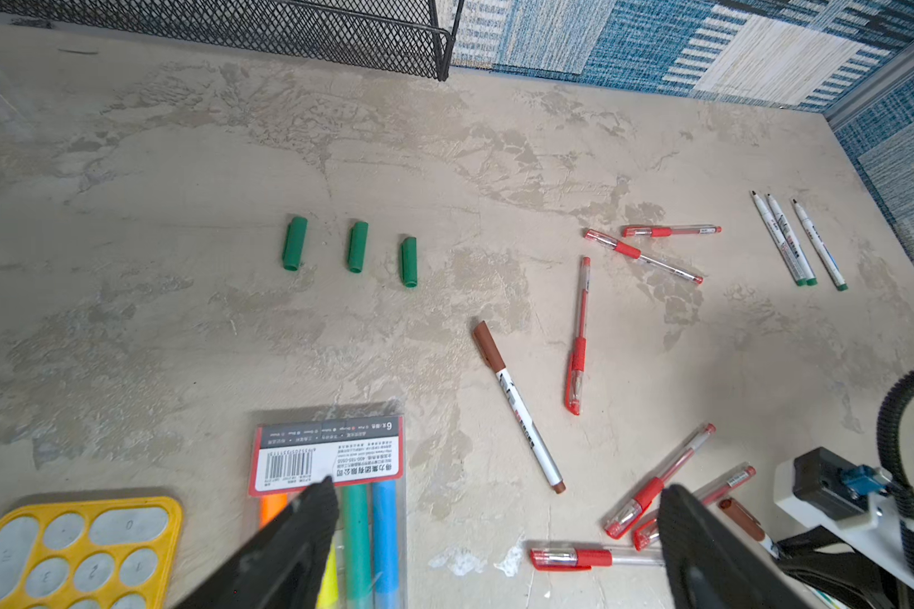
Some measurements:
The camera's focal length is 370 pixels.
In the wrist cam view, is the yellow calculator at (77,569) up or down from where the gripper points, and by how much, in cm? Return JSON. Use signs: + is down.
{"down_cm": 12.3}
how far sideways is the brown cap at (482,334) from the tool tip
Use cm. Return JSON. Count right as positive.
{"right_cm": -1.5}
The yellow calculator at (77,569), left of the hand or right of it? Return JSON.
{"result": "left"}
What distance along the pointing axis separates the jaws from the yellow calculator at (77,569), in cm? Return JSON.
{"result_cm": 5.2}
